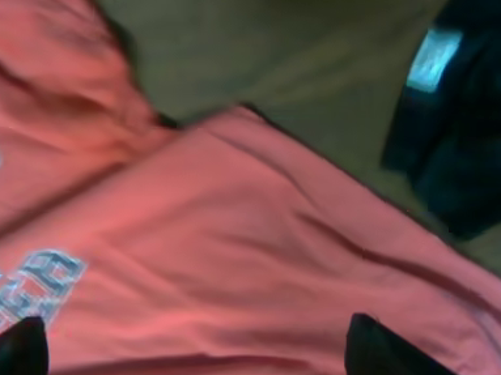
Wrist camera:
Input: For a 1.5 in opening, is the pale tag at x=433, y=59 narrow enough?
Output: yes
Input: Estimate the actual length of the pale tag at x=433, y=59. Use a full sentence.
Output: Physically, the pale tag at x=433, y=59 is about 1.8 in in length.
Input: Depth reading at the pale tag at x=433, y=59? Use a full sentence.
Output: Relative to the camera, the pale tag at x=433, y=59 sits at a depth of 12.0 in.
